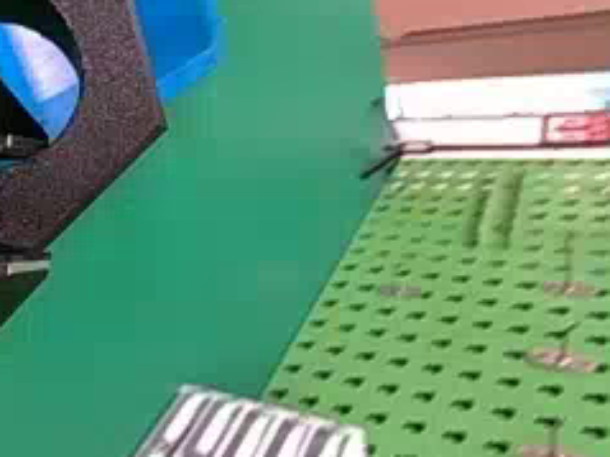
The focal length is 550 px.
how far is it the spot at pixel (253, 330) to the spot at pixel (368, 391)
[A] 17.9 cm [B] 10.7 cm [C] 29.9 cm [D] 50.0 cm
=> A
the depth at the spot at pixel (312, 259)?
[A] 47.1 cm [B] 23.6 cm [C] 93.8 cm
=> C
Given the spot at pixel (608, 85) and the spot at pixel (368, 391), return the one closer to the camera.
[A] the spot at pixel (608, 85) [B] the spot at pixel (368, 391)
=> B
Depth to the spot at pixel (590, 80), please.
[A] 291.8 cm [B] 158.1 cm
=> A
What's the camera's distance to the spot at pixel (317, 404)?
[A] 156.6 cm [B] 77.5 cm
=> B
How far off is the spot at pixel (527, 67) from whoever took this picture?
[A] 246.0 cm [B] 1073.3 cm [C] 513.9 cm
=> A
